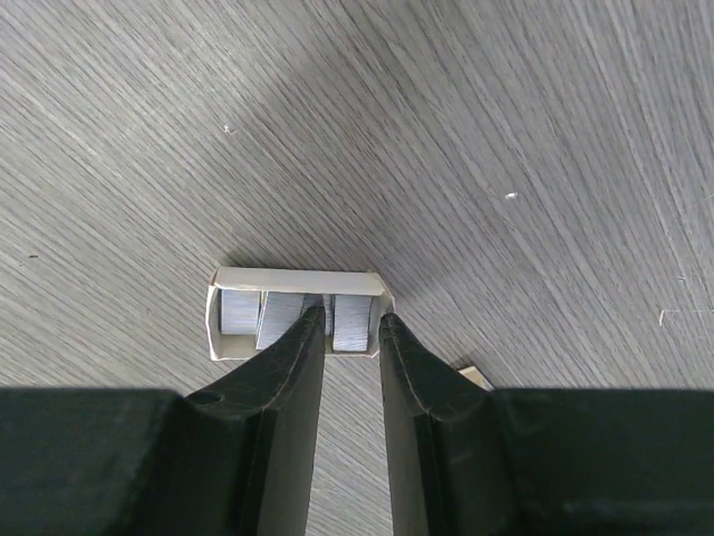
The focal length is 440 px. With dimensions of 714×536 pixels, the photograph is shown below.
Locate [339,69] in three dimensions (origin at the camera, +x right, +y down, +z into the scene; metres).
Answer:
(-0.005, -0.054, 0.119)

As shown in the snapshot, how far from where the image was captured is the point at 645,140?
14.0 centimetres

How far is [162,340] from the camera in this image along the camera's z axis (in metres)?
0.16

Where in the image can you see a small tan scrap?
[474,375]

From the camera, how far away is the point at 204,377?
169 millimetres

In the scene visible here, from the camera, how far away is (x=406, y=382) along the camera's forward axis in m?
0.08

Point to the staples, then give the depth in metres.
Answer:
(278,309), 0.148 metres

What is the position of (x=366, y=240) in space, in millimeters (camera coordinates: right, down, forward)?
(3, -9, 147)

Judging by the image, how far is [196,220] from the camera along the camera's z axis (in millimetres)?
136

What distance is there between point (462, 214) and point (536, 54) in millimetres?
51

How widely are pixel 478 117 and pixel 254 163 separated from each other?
68 mm

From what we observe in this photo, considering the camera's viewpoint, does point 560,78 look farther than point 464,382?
Yes

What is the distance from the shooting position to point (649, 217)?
15.5 centimetres

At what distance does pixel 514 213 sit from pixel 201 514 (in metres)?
0.13

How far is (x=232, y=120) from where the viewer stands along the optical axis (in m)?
0.12

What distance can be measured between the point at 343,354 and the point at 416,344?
0.197 feet

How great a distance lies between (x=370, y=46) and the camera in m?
0.12

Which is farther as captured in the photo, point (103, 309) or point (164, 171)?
point (103, 309)

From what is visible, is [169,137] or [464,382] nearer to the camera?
[464,382]
